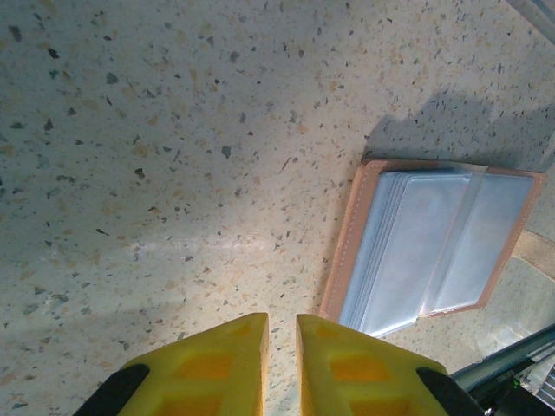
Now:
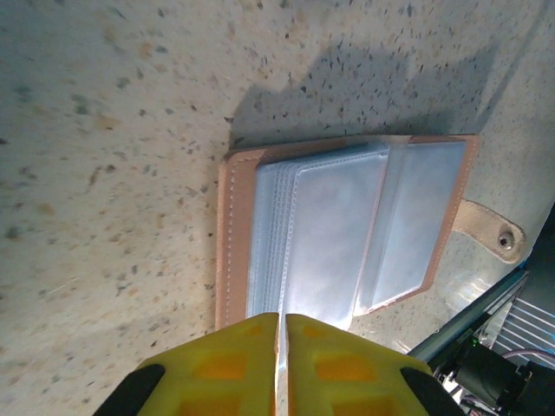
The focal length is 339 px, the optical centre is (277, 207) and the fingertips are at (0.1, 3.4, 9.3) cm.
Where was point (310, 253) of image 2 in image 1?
[402, 247]
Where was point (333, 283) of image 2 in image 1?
[412, 278]
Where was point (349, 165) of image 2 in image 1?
[441, 181]
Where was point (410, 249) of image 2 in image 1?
[473, 265]
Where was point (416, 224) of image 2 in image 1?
[482, 244]
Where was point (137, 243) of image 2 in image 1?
[294, 215]
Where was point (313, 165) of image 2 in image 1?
[419, 177]
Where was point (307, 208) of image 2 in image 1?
[408, 209]
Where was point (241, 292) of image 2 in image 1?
[349, 267]
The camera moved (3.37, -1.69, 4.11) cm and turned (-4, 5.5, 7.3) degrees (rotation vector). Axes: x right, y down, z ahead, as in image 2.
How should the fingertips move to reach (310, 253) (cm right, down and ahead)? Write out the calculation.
Match in image 1: (402, 247)
Lens distortion: small
With the camera's turn undone = (402, 247) rotated by (4, -5.5, -7.3) degrees = (368, 209)
Parallax in x = 368 − 310 = 58 px
Pixels from centre = 368 − 277 = 91 px
Depth = (focal length × move right − pixels from centre × move ahead) / parallax = (339 × 3.37 − 91 × 4.11) / 58 = (1142.43 − 374.01) / 58 = 768.42 / 58 = 13.2 cm
Right of the camera = (x − centre x) × depth / focal length = (310 − 277) × 13.2 / 339 = 1.3 cm
Down from the camera = (y − centre y) × depth / focal length = (253 − 207) × 13.2 / 339 = 1.8 cm
Offset = (right, down, depth) − fingertips = (1.3, 1.8, 13.2) − (0.1, 3.4, 9.3) = (1.2, -1.6, 3.9) cm
Between the fingers? no
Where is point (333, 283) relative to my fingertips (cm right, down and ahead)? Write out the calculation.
Match in image 1: (412, 278)
Lens distortion: small
With the camera's turn undone = (412, 278) rotated by (4, -5.5, -7.3) degrees = (381, 237)
Parallax in x = 381 − 333 = 48 px
Pixels from centre = 381 − 277 = 104 px
Depth = (focal length × move right − pixels from centre × move ahead) / parallax = (339 × 3.37 − 104 × 4.11) / 48 = (1142.43 − 427.44) / 48 = 714.99 / 48 = 14.9 cm
Right of the camera = (x − centre x) × depth / focal length = (333 − 277) × 14.9 / 339 = 2.5 cm
Down from the camera = (y − centre y) × depth / focal length = (283 − 207) × 14.9 / 339 = 3.3 cm
Offset = (right, down, depth) − fingertips = (2.5, 3.3, 14.9) − (0.1, 3.4, 9.3) = (2.4, -0.1, 5.6) cm
Between the fingers? no
